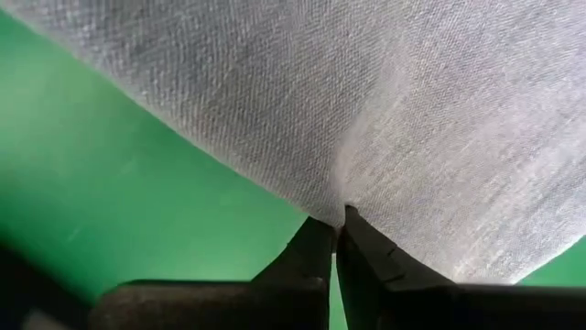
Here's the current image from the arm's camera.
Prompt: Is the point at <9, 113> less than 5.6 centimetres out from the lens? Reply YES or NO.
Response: NO

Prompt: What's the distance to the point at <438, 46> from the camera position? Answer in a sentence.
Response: By my estimate, the point at <438, 46> is 10.6 centimetres from the camera.

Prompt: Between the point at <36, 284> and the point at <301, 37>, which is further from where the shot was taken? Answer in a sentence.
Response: Of the point at <301, 37> and the point at <36, 284>, the camera is farther from the point at <36, 284>.

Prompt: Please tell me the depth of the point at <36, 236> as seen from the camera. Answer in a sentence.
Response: Looking through the camera, the point at <36, 236> is about 12.3 centimetres away.

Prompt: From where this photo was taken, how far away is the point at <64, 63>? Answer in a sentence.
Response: The point at <64, 63> is at a depth of 9.6 centimetres.

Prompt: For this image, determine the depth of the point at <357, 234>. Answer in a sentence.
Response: By my estimate, the point at <357, 234> is 8.0 centimetres from the camera.

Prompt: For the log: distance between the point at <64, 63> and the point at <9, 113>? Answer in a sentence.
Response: The straight-line distance between the point at <64, 63> and the point at <9, 113> is 2.7 centimetres.

